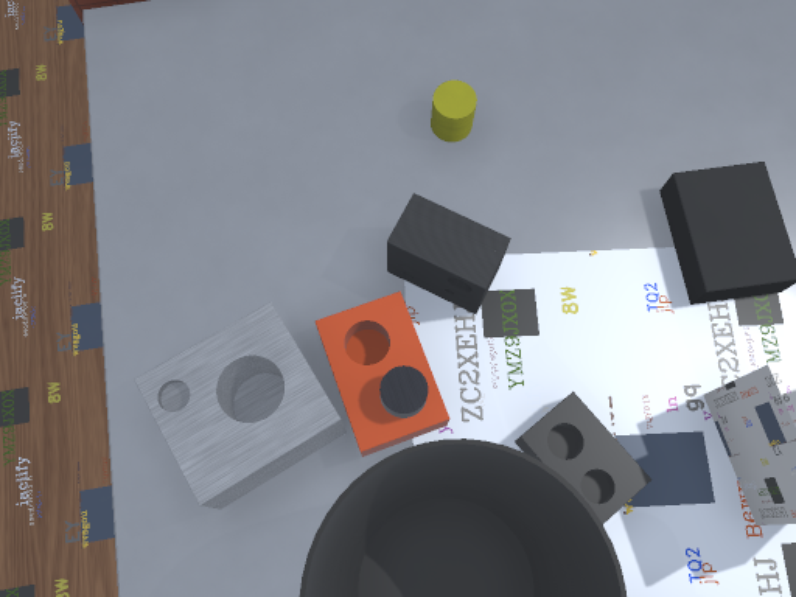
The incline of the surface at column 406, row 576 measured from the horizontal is 0°.
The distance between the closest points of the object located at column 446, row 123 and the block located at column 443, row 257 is 9.1cm.
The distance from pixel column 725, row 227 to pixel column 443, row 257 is 24.3cm.
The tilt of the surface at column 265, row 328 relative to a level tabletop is 0°.
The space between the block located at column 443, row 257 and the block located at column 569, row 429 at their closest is 10.0cm.
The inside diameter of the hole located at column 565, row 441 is 2.8cm.
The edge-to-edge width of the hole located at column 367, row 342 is 3.6cm.
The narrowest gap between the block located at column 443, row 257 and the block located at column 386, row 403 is 2.1cm.
